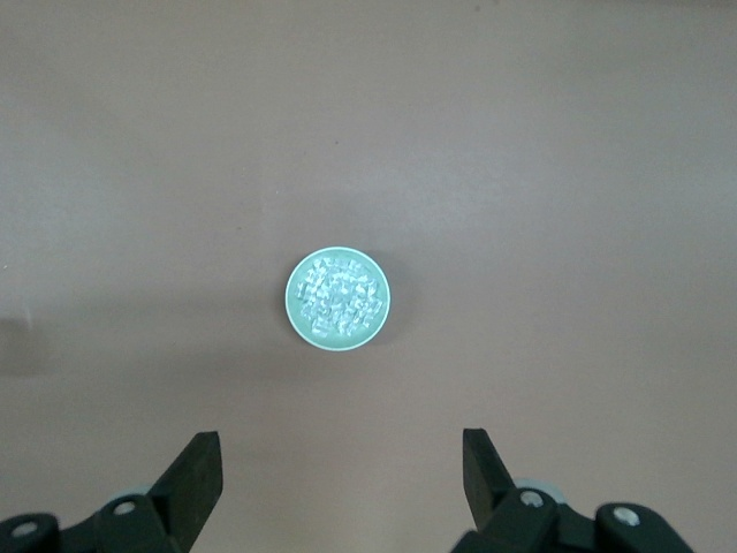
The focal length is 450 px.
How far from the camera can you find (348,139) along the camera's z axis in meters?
0.607

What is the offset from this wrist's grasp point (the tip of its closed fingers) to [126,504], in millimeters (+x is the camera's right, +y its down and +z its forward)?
(-47, -7, -60)

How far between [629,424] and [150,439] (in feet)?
2.309

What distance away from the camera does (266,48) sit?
23.30 inches

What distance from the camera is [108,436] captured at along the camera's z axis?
2.073ft

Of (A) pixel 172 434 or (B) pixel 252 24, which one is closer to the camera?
(B) pixel 252 24

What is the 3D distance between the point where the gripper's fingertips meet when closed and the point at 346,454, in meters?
0.524

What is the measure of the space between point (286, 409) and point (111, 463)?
26.5 centimetres

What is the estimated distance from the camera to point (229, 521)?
2.137 ft

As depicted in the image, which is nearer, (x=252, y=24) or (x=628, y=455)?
(x=252, y=24)

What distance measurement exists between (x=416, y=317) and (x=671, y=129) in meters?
0.447

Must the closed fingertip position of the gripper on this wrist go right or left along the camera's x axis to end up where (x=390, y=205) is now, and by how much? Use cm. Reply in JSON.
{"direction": "right", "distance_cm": 3.8}

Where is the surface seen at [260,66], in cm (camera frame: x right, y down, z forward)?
(-14.8, -28.4, 59.4)

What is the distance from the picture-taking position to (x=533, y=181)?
0.622 metres

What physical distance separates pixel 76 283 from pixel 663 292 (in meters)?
0.834

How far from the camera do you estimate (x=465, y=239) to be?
62.5 cm

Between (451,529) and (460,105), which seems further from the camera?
(451,529)

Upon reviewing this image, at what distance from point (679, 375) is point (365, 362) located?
0.468 m

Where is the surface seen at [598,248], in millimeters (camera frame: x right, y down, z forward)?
(325, -43, 634)

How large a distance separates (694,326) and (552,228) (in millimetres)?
263

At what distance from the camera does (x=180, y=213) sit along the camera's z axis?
60.7 cm

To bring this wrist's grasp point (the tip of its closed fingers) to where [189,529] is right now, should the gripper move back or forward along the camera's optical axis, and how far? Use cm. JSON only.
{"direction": "back", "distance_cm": 3.8}

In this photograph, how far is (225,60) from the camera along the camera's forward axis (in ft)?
1.939

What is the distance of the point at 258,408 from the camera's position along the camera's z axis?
63.6 cm

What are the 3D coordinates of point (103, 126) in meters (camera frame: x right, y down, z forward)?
(-0.360, -0.204, 0.593)
